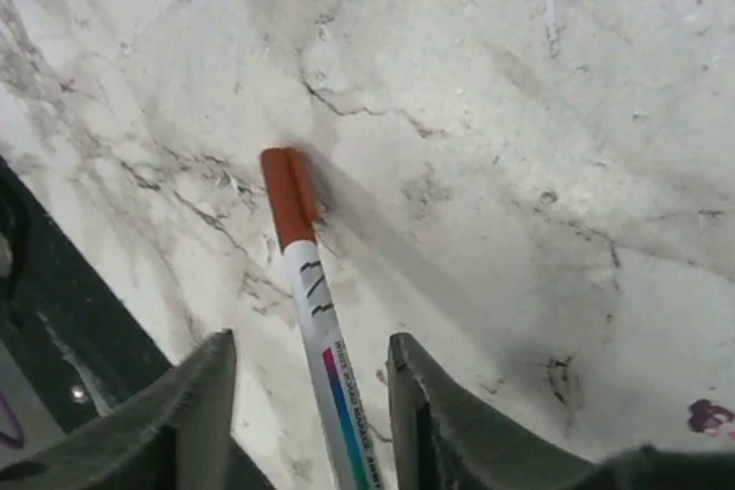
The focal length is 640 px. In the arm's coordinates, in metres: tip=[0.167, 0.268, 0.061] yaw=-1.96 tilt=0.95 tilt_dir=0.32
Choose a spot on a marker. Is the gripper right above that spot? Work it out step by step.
Marker: at (325, 365)
Going straight down, the gripper lands at: (433, 305)
Gap right in the picture: about 0.009 m (measured in the arm's xy plane; from this camera angle, the point appears left of the landing spot)
Gap up in the picture: about -0.001 m
Picture right, in the arm's axes = (cos(yaw), sin(yaw)) = (cos(-1.96), sin(-1.96)) = (-0.379, -0.925)
Picture up, in the arm's axes = (-sin(yaw), cos(yaw)) = (0.925, -0.379)
Move = gap right * picture right + gap up * picture up = 0.009 * (-0.379, -0.925) + (-0.001) * (0.925, -0.379) = (-0.004, -0.008) m
Goal = tip + move = (0.167, 0.268) + (-0.004, -0.008) = (0.163, 0.260) m
Distance to move = sqrt((-0.004)^2 + (-0.008)^2) = 0.009 m
Lined up (within 0.02 m)? 0.009 < 0.02, so yes
